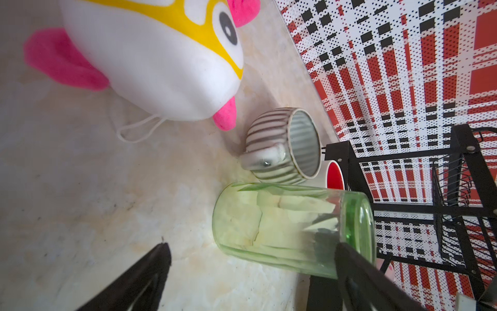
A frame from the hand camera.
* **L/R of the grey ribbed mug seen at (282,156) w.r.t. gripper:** right
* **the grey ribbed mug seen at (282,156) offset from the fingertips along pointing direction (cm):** 10.1
